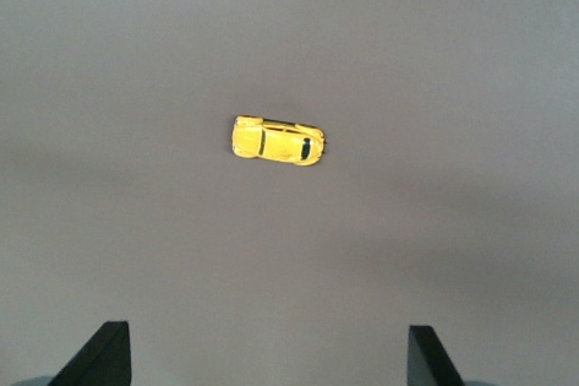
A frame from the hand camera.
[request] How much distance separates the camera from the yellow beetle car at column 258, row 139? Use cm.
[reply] 54.0
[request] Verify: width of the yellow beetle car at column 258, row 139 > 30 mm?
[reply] yes
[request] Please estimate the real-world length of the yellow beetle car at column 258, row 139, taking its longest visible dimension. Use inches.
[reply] 4.2
